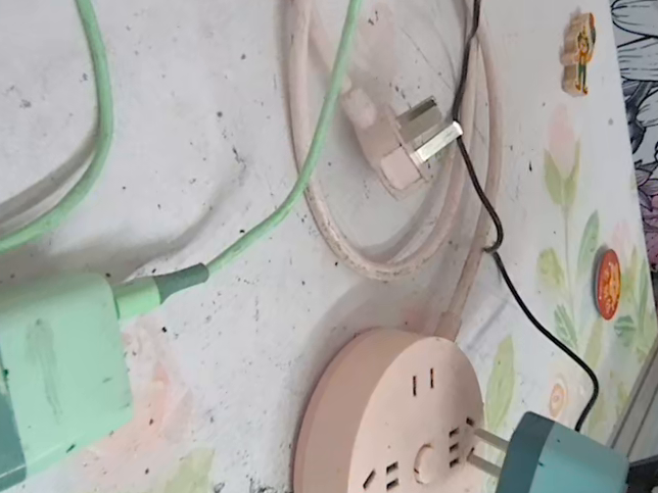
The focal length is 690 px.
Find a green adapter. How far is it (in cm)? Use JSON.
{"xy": [13, 361], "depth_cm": 16.2}
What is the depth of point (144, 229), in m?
0.218
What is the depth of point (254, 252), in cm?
25.3
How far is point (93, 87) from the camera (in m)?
0.205
